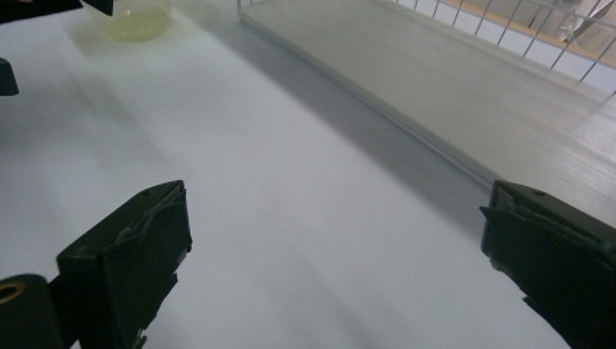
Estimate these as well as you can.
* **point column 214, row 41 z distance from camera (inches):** 13
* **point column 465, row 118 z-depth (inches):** 9
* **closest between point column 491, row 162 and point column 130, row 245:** point column 130, row 245
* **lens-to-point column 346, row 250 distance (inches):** 7
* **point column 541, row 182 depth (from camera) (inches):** 8
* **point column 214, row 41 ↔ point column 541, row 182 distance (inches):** 13
